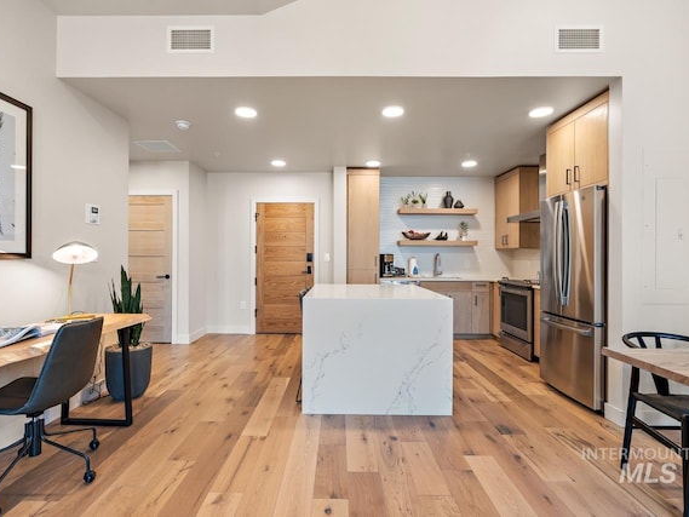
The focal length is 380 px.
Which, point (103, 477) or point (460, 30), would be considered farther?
point (460, 30)

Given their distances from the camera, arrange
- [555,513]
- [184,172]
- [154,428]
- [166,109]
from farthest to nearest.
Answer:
1. [184,172]
2. [166,109]
3. [154,428]
4. [555,513]

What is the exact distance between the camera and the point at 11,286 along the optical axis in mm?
2186

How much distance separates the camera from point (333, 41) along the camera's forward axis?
2517 mm

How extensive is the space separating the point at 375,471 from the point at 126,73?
293 centimetres

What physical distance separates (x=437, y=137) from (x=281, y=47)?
1.88m

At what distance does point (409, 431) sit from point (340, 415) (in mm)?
496

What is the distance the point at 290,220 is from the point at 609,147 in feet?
12.5

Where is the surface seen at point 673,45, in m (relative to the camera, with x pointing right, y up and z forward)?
(2.19, 1.42, 2.58)

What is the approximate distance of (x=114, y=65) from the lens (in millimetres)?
2522

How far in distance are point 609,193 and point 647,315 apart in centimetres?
86

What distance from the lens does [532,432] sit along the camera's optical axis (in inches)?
96.8

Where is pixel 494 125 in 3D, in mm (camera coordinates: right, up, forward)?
(1355, 1204, 3467)

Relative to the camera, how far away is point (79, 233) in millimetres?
2747

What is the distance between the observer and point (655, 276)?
2588 mm

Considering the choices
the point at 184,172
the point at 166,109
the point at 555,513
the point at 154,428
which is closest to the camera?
the point at 555,513

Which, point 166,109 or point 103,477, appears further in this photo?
point 166,109

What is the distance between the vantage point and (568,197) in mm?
2975

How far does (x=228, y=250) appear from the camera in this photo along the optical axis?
17.9 feet

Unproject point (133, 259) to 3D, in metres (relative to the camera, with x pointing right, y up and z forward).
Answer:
(-2.71, -0.02, 4.79)

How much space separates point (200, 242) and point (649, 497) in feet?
16.0

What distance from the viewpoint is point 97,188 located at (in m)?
2.94

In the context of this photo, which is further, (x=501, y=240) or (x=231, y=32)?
(x=501, y=240)
